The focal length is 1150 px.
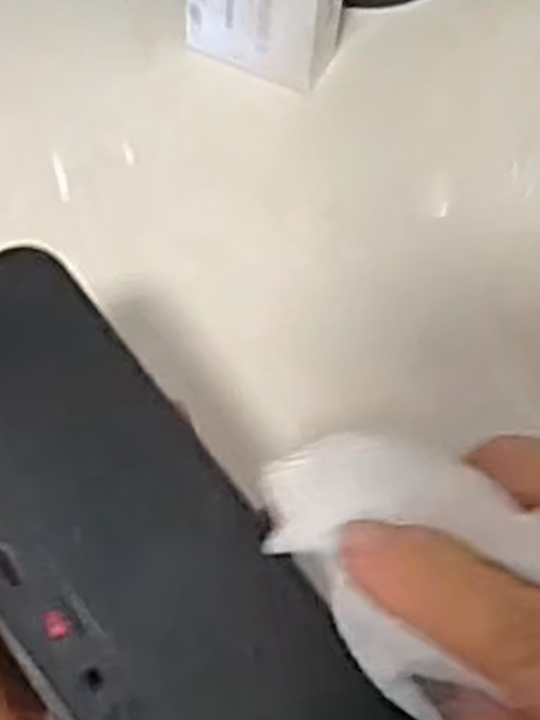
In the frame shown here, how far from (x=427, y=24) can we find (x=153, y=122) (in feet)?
0.46

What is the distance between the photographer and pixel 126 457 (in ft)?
0.90

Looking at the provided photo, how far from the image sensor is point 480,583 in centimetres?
23.6

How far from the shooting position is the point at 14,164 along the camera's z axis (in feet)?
1.45

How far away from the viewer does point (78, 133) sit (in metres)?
0.45

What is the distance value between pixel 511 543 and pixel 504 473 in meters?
0.02

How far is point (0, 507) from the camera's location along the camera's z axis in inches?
10.40

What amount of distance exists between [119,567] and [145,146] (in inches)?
8.92

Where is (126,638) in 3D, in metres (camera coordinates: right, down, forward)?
(-0.032, 0.061, 0.263)

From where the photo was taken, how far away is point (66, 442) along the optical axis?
27.2 centimetres

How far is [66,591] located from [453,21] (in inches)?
13.53

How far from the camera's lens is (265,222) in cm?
43.6

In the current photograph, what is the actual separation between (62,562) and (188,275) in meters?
0.17

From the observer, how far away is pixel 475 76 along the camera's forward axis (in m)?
0.49

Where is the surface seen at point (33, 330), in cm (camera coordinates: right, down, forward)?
(-5.7, -0.7, 27.6)

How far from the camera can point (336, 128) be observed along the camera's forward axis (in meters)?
0.47

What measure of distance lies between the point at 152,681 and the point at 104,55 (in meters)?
0.29

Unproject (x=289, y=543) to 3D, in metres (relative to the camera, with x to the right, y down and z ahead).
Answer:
(0.004, 0.038, 0.251)
